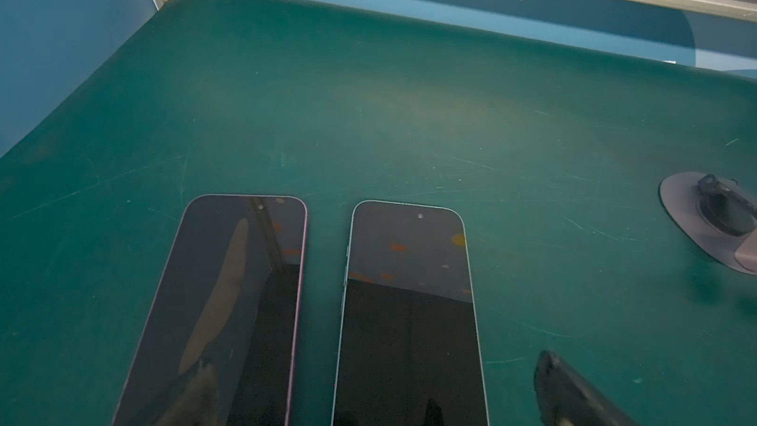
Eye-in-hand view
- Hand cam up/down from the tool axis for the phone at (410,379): Down.
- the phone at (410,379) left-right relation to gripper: Right.
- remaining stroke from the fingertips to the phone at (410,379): 3.6 cm.
